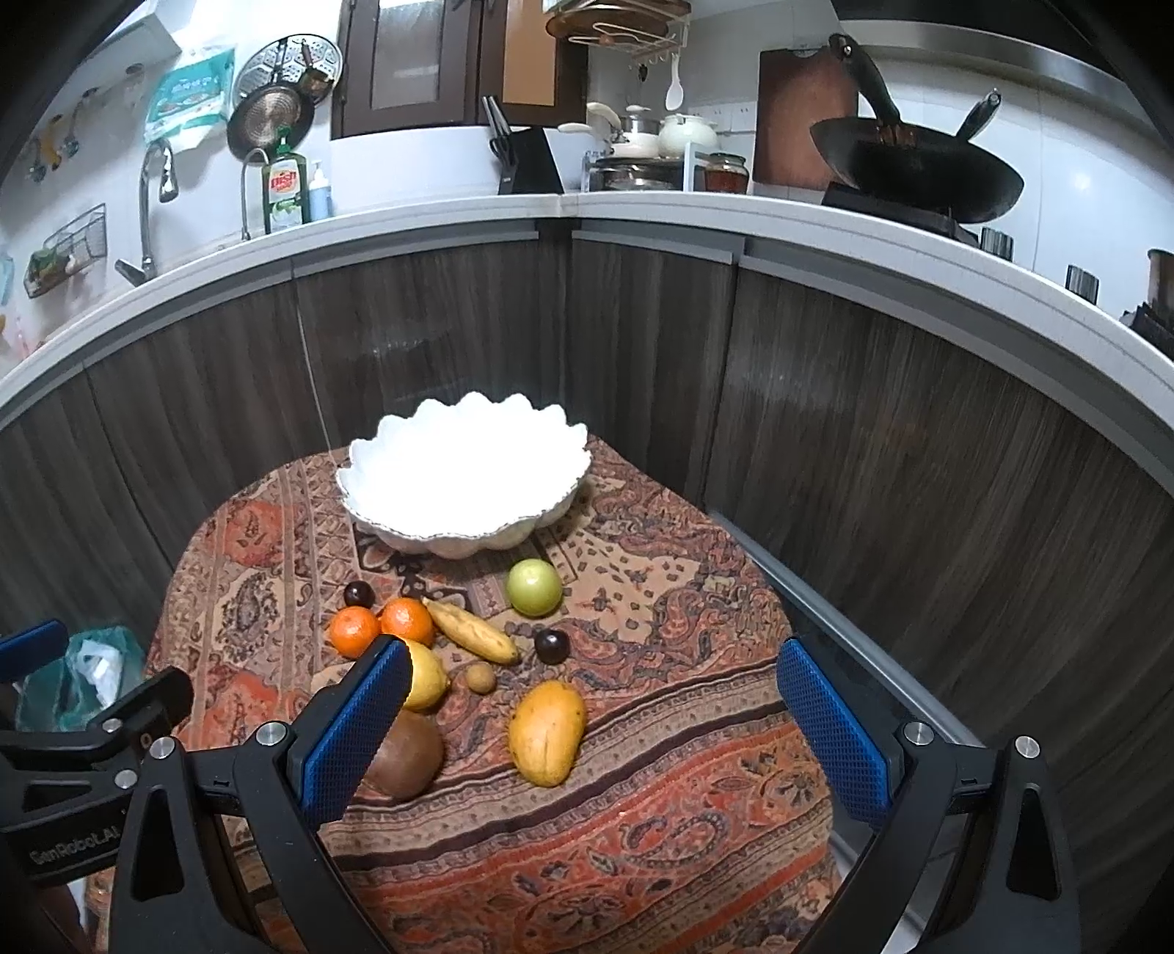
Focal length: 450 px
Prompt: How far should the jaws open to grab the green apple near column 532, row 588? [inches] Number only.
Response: 2

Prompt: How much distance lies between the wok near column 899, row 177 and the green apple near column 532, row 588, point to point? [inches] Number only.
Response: 25

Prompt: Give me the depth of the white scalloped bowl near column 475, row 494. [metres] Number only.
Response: 0.51

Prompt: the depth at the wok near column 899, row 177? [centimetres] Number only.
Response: 34

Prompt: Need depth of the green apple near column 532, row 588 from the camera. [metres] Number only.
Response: 0.37

